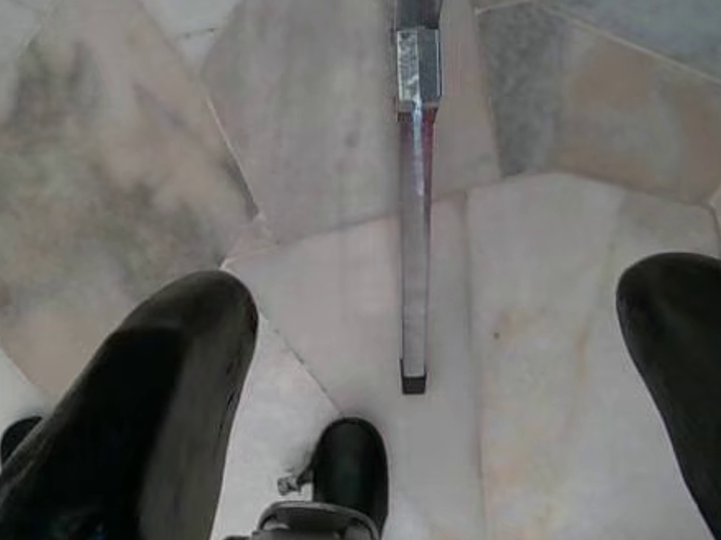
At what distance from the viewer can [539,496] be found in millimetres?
624

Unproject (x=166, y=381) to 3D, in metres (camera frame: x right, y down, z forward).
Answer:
(-0.019, 0.011, 0.066)

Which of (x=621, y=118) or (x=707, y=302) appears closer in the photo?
(x=707, y=302)

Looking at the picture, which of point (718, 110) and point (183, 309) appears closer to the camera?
point (183, 309)

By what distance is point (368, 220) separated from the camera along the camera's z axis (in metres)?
0.647

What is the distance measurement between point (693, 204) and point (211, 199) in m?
0.462

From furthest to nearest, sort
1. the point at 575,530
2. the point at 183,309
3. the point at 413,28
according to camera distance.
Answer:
the point at 575,530 > the point at 413,28 > the point at 183,309

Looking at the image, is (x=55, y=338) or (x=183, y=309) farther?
(x=55, y=338)

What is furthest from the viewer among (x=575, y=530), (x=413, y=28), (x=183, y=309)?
(x=575, y=530)

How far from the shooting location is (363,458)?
611mm

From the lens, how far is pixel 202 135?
0.658m

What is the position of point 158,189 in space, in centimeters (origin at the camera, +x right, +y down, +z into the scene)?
(-20.2, -8.0, 65.7)

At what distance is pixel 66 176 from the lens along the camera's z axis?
662 millimetres

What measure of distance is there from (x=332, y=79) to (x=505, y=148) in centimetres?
18.1

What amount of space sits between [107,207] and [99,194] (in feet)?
0.053

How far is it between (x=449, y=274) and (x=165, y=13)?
1.276ft

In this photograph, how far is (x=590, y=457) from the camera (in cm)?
62.5

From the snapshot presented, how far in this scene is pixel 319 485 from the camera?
0.616 metres

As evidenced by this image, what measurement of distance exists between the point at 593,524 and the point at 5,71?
733 mm

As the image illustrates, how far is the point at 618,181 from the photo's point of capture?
64.2 cm

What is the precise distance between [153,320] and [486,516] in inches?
24.01

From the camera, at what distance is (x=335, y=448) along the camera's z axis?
0.616 m

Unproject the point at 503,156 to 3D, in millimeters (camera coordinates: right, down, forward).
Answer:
(137, -108, 647)
